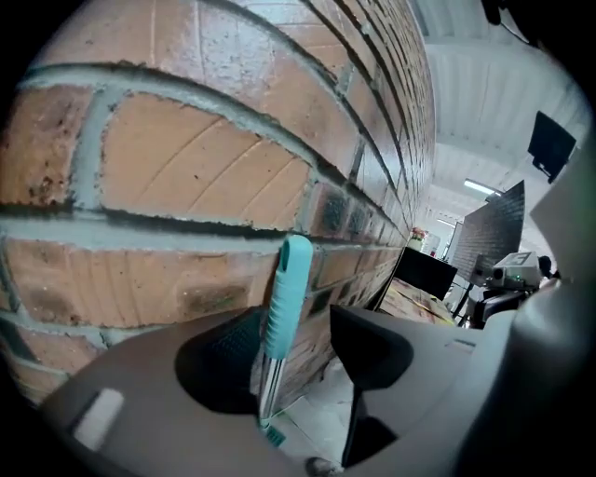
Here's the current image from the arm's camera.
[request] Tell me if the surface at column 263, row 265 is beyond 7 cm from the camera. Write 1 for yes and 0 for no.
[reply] 1
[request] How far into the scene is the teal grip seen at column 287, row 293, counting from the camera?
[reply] Approx. 10.2 cm
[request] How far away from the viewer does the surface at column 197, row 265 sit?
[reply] Approx. 6.5 cm
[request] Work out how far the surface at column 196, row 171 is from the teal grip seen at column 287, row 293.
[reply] Approx. 9.4 cm
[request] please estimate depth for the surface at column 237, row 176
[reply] Approx. 6.3 cm
